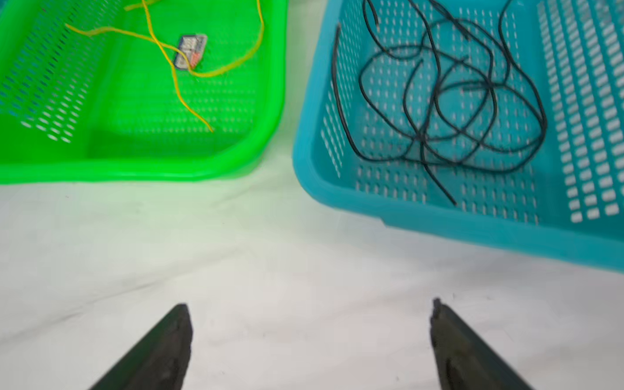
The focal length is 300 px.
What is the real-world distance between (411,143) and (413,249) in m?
0.097

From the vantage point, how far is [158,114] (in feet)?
1.057

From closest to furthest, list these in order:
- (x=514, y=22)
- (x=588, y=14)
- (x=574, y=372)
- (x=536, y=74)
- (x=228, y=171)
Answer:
(x=228, y=171) < (x=574, y=372) < (x=588, y=14) < (x=536, y=74) < (x=514, y=22)

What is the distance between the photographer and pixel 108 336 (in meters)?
0.264

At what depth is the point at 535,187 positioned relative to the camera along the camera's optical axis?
28.1 centimetres

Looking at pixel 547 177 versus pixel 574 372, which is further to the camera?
pixel 547 177

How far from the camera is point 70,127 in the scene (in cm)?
29.9

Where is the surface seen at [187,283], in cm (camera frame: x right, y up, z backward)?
(-11.1, -7.2, -27.3)

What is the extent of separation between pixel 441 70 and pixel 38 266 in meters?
0.448

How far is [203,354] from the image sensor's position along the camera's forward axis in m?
0.257

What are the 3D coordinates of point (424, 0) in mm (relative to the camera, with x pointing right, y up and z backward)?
(145, 234, -357)

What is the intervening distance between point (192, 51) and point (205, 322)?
0.917 feet

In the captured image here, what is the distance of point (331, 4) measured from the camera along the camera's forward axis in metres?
0.223

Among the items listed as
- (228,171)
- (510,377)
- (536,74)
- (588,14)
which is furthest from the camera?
(536,74)

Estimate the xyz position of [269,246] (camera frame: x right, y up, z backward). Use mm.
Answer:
(-40, -43, -280)

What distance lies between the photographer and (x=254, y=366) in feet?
0.831

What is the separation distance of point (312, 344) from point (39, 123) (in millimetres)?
312

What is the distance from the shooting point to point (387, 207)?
0.587 feet

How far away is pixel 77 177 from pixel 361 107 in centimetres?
25.3

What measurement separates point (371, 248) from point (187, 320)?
0.198 m

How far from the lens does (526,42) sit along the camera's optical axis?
330 mm

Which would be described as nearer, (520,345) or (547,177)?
(520,345)

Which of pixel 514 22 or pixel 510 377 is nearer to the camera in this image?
pixel 510 377
